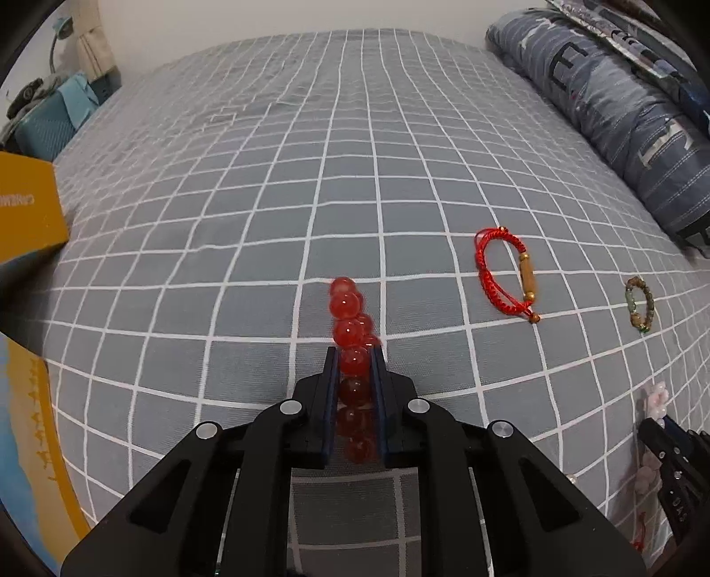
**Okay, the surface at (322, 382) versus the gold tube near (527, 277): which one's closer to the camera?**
It's the surface at (322, 382).

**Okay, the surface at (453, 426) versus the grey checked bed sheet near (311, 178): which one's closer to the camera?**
It's the surface at (453, 426).

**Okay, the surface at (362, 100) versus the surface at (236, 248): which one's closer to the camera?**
It's the surface at (236, 248).

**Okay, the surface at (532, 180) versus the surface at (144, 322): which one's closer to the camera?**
It's the surface at (144, 322).

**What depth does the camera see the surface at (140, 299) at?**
Roughly 15.3 cm.

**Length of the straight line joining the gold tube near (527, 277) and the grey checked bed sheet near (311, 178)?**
My estimate is 19.4 cm.

